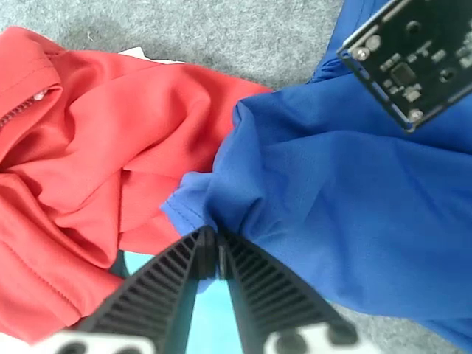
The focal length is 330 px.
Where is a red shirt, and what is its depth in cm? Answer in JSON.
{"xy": [95, 148], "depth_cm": 15.9}
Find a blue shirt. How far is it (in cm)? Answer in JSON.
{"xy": [332, 192], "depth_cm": 16.5}
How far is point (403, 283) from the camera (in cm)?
15.8
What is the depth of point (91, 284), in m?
0.164
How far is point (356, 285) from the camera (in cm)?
16.1
